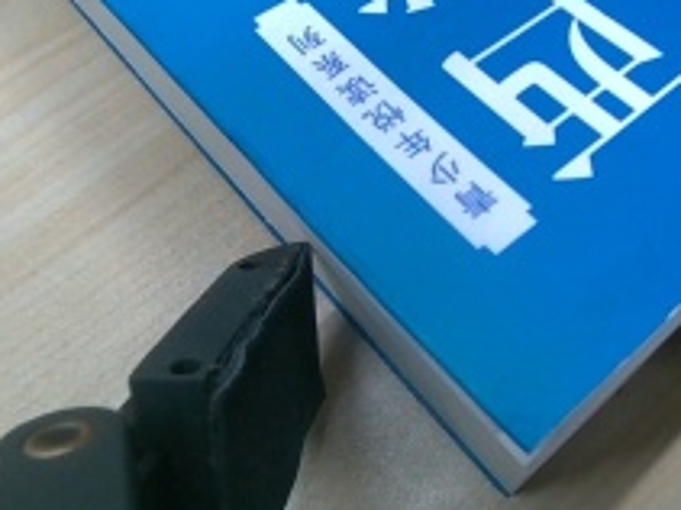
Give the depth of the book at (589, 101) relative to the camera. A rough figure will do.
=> approximately 9 cm
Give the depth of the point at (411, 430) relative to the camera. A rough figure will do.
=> approximately 11 cm
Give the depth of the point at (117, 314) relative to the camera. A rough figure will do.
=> approximately 13 cm
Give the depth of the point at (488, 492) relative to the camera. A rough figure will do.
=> approximately 10 cm
